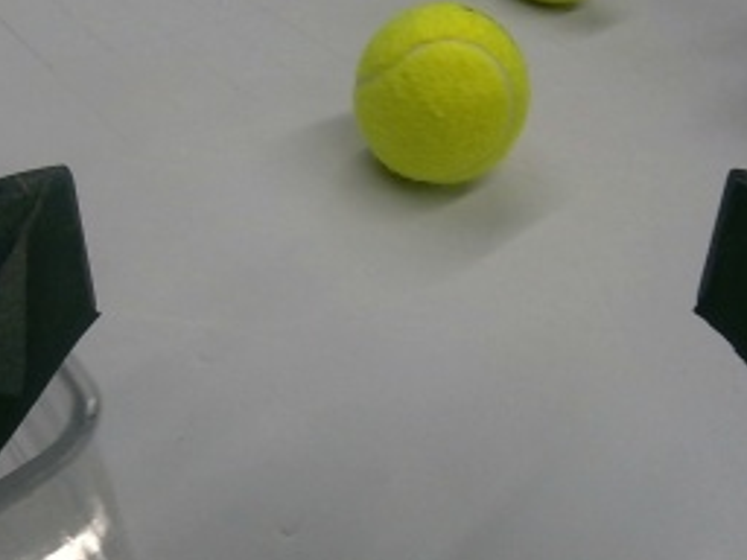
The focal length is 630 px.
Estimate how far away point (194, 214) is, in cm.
22.2
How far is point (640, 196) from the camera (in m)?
0.262
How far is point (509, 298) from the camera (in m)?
0.210
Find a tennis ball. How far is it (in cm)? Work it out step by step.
Location: (442, 91)
Edge pixels: (440, 4), (440, 182)
Size in pixels = 182 − 4 = 178 px
Actual size ≈ 6.2 cm
Distance from the camera = focal length × actual size ÷ size in pixels = 630 × 6.2 ÷ 178 = 21.9 cm
